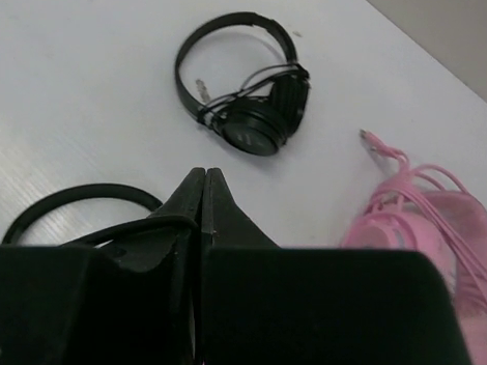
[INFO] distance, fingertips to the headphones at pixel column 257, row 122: 26.0cm
